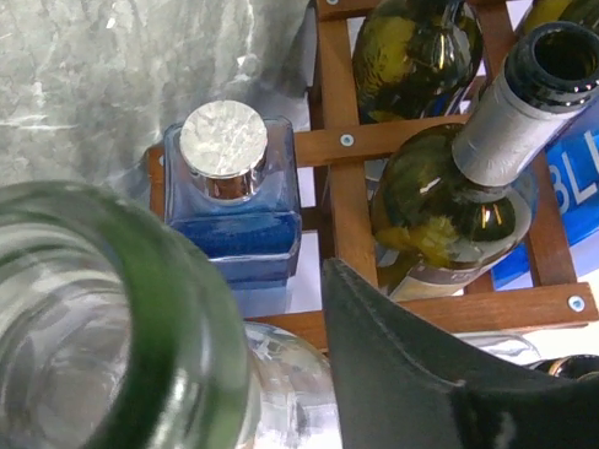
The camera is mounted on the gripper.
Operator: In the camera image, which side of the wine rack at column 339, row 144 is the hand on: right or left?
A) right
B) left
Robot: B)
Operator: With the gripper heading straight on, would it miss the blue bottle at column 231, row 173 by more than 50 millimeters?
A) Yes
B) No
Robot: B)
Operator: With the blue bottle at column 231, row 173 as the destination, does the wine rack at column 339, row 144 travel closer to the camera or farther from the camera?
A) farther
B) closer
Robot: B)
